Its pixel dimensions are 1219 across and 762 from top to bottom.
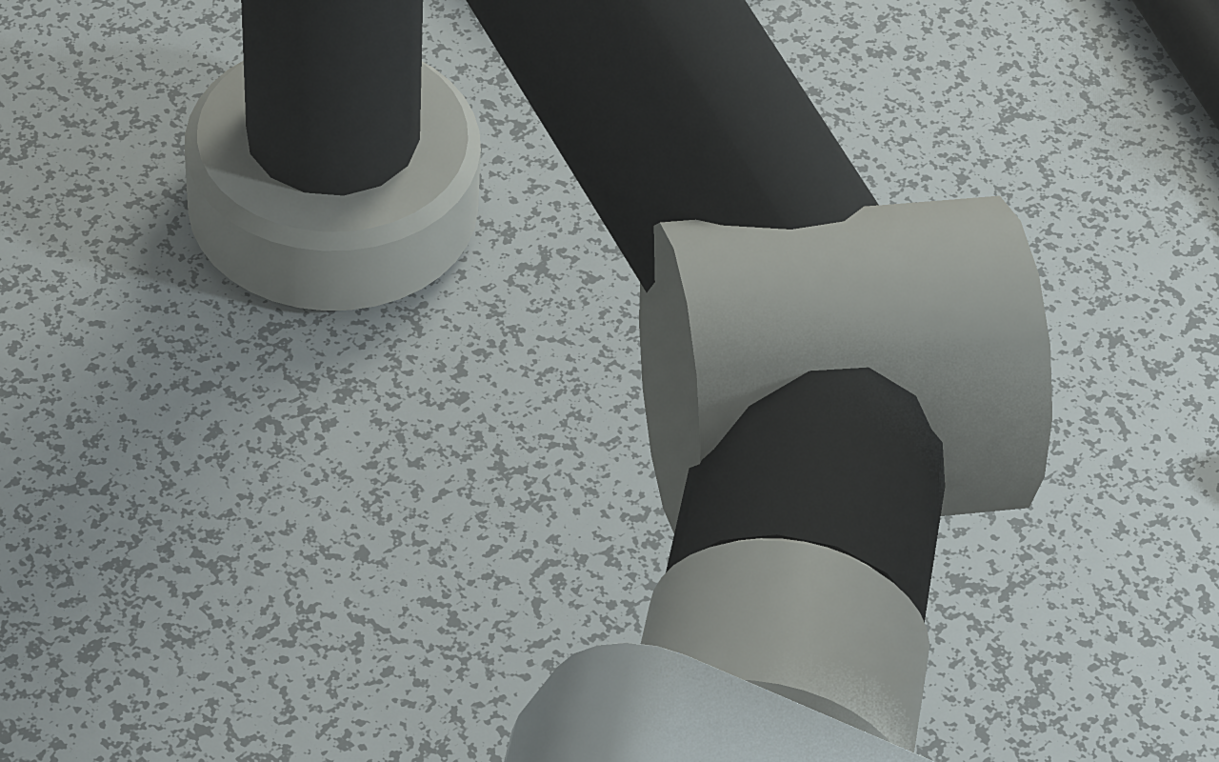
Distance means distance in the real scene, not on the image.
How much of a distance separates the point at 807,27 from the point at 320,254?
0.21 meters

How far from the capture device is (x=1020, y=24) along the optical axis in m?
1.06

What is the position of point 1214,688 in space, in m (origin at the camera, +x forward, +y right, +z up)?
(0.888, 0.172, -0.087)

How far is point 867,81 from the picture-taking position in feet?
3.41

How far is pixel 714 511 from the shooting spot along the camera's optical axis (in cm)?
62.5

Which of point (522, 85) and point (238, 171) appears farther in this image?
point (238, 171)

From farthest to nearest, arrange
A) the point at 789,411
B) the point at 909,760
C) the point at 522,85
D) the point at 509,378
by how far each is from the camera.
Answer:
the point at 509,378 → the point at 522,85 → the point at 789,411 → the point at 909,760

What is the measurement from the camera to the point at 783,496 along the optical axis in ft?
2.03

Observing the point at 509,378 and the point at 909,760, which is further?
the point at 509,378

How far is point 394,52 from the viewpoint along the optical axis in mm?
909

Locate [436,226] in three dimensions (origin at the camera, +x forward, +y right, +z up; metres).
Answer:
(0.945, -0.052, 0.047)

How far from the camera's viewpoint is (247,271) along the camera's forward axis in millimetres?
950

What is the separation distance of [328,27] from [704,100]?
244 millimetres

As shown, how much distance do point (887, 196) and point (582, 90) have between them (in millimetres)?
337

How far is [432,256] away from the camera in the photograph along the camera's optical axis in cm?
95.5

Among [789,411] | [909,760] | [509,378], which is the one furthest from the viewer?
[509,378]

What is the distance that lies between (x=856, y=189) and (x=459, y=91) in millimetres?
325

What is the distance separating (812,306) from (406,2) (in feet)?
0.94

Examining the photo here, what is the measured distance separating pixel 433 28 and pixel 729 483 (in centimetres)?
44.5

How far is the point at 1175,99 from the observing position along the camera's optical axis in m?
1.04

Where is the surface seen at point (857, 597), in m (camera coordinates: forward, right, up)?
(0.604, 0.048, -0.042)

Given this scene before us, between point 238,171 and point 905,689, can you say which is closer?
point 905,689

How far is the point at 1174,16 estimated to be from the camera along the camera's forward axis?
1037 millimetres
